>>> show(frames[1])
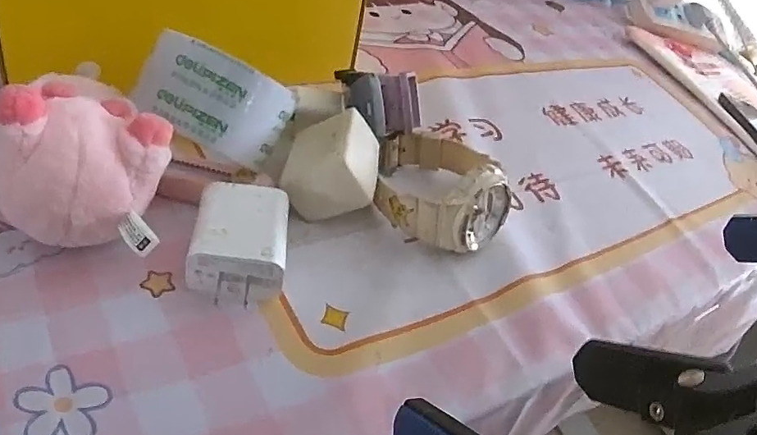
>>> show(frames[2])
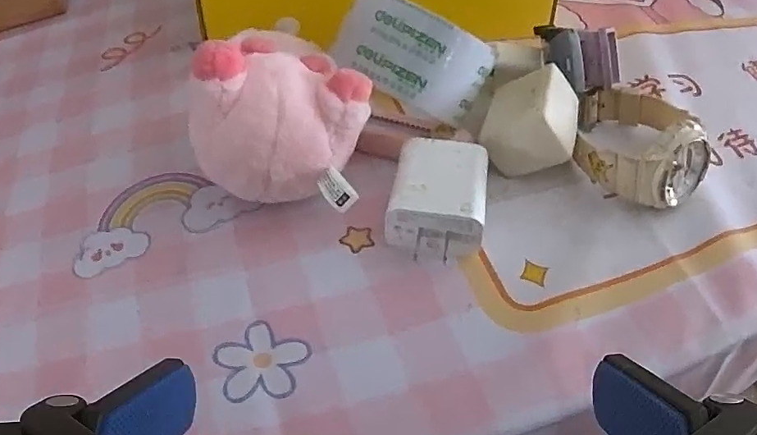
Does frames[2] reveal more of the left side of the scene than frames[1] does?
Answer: Yes
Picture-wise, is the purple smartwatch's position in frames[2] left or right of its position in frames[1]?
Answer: Right
